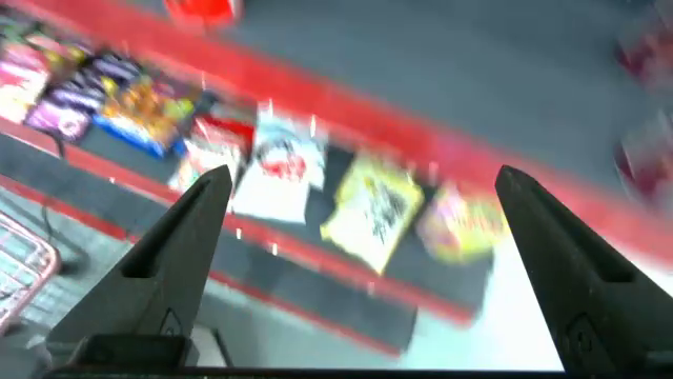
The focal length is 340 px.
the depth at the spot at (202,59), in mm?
291
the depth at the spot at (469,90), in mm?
307
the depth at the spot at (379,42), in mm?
318
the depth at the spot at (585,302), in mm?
79
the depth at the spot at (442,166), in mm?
294
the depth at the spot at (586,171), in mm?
285
